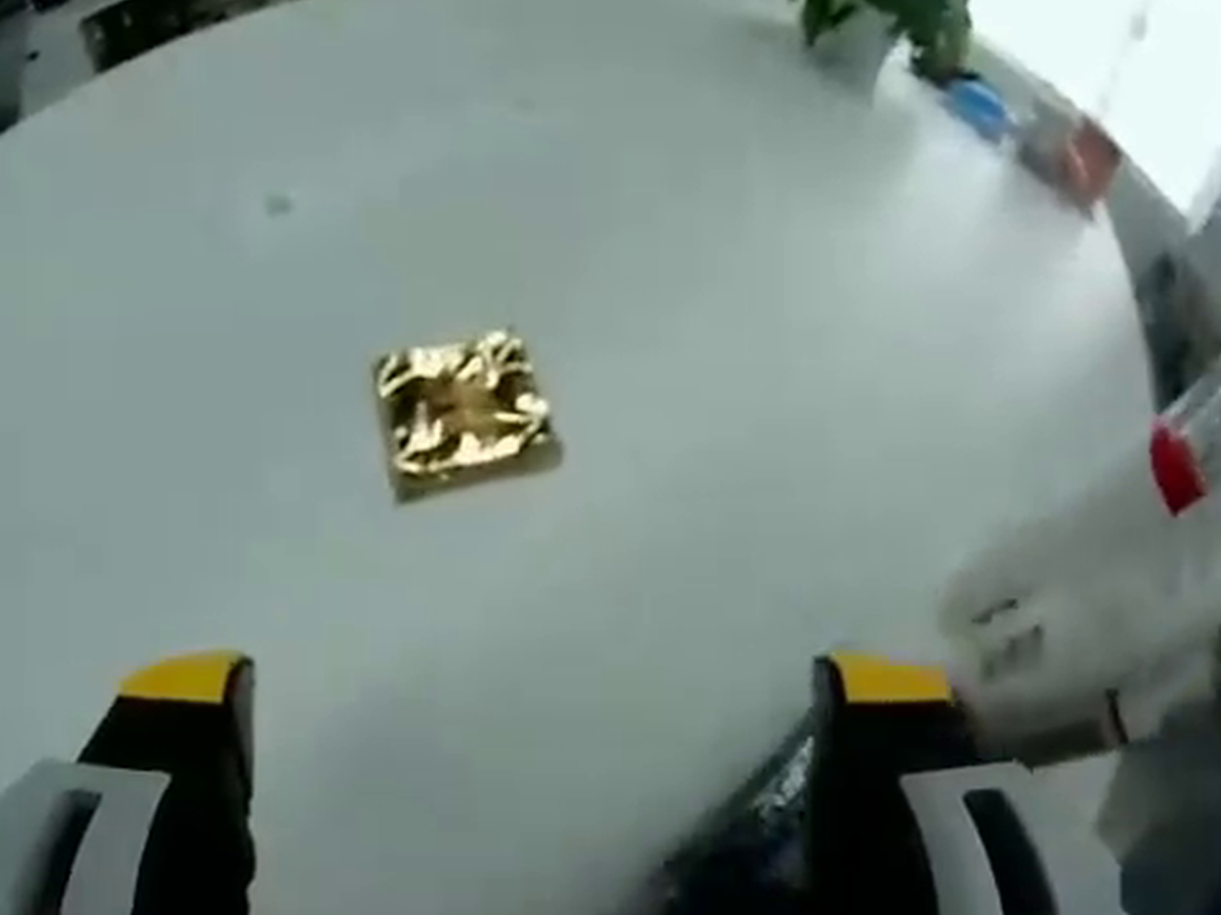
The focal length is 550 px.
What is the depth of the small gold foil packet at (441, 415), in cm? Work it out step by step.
Actual size ≈ 6.3 cm
Opposite edges: (387, 428), (540, 393)
Size in pixels = √((540 - 387)² + (428 - 393)²) = 157 px
Distance from the camera = focal length × actual size / size in pixels = 550 × 6.3 / 157 = 22.1 cm
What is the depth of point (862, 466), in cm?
21.9
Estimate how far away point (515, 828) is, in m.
0.14
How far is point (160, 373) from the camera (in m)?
0.21
